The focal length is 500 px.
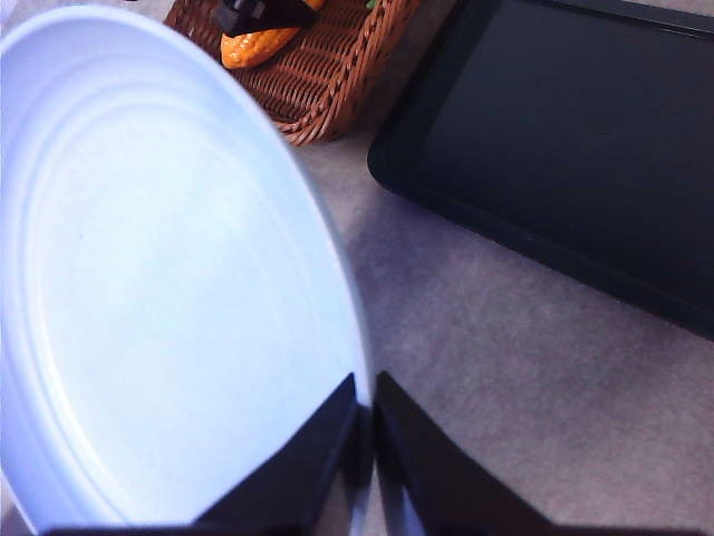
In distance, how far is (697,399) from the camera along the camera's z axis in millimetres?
238

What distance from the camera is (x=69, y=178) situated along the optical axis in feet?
0.56

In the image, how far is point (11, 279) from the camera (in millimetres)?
194

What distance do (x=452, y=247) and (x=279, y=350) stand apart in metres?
0.19

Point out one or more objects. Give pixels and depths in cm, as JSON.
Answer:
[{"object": "plate", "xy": [166, 279], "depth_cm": 16.1}]

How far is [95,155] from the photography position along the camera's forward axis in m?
0.16

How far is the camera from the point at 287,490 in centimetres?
7.2

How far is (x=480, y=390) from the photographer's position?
0.917 feet

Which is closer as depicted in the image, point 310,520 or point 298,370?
point 310,520

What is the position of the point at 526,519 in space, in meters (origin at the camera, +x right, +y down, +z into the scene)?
(0.021, 0.033, 0.066)

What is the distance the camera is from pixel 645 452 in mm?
240

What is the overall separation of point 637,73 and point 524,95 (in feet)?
0.20

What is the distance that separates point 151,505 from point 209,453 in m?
0.04

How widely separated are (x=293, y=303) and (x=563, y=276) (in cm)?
19.4

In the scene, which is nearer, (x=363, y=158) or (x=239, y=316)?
(x=239, y=316)

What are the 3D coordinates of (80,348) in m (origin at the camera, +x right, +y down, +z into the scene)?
(-0.107, 0.031, 0.191)

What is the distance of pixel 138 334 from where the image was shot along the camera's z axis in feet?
0.57

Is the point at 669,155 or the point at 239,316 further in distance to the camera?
the point at 669,155
